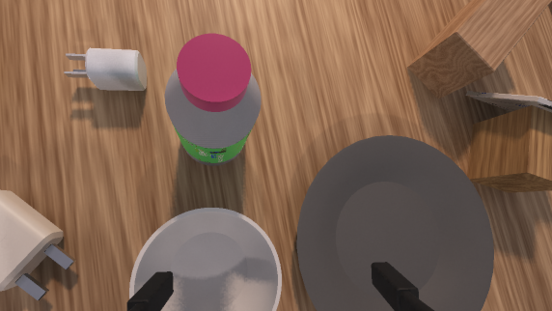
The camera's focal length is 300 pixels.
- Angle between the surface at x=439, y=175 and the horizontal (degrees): 25 degrees
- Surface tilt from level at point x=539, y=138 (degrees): 0 degrees
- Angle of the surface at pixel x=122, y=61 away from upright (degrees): 88 degrees
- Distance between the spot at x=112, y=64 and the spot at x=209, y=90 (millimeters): 116 millimetres
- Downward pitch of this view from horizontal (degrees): 75 degrees
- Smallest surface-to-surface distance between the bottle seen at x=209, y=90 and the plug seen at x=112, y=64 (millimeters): 35 millimetres
